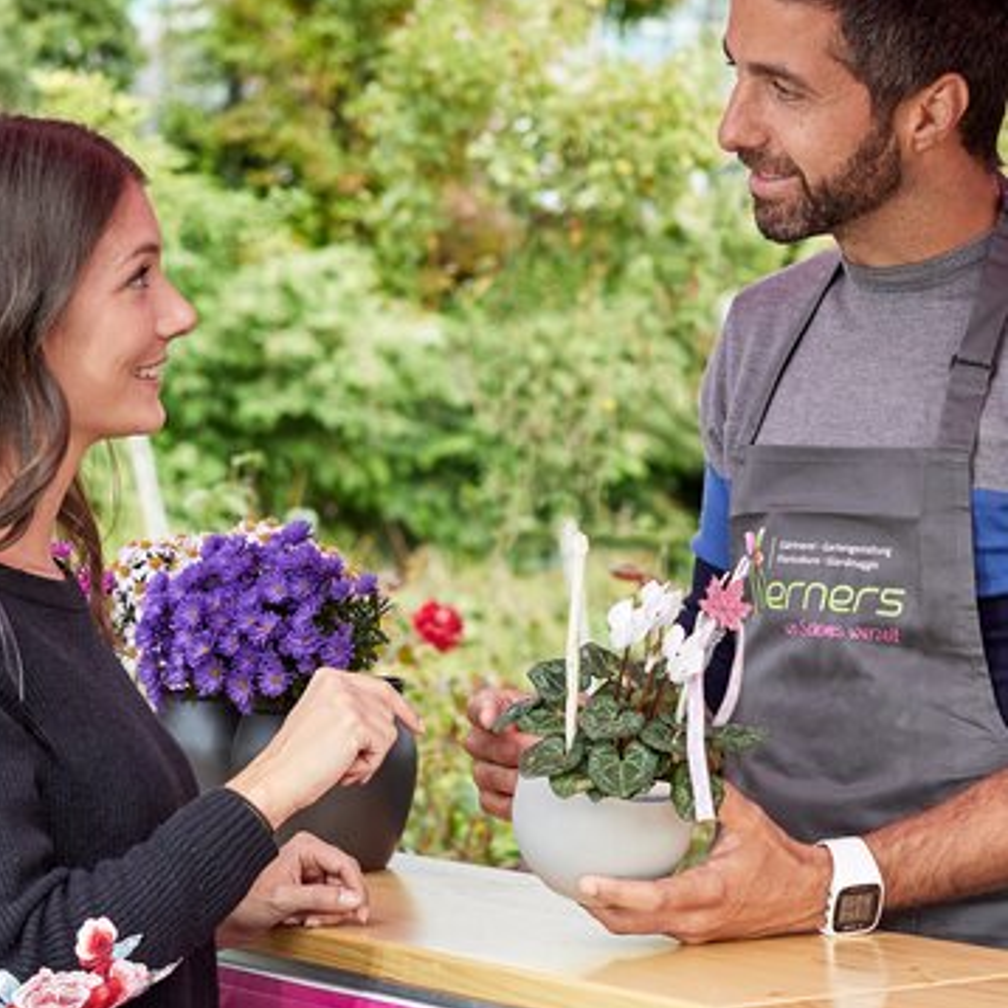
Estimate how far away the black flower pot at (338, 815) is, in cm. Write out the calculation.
Opposite edges: (229, 769), (418, 769)
Physical span ≈ 18.5 cm
Span in the image = 418 − 229 = 189 px
Focal length ≈ 2860 px
Depth = focal length × physical span ÷ span in the image = 2860 × 18.5 ÷ 189 = 279.9 cm
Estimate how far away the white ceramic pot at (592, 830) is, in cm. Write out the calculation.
Opposite edges: (512, 829), (694, 840)
Physical span ≈ 15.0 cm
Span in the image = √((694 − 512)² + (840 − 829)²) = 182 px
Depth = focal length × physical span ÷ span in the image = 2860 × 15.0 ÷ 182 = 235.7 cm
